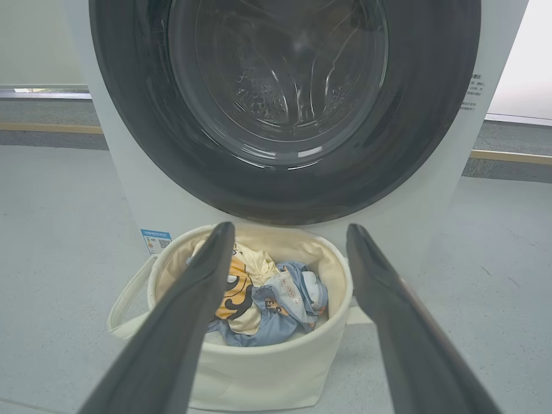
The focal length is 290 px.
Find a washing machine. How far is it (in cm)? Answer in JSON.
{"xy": [290, 110], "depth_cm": 45.7}
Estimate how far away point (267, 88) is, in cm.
44.7
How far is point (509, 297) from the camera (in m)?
0.66
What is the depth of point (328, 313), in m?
0.45
